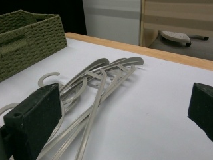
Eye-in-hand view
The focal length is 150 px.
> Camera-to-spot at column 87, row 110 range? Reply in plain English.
Estimated at 289 millimetres.
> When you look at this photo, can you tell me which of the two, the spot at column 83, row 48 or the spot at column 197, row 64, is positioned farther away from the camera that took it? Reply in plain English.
The farther one is the spot at column 83, row 48.
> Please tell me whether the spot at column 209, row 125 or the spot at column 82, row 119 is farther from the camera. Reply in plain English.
The spot at column 82, row 119 lies farther out.
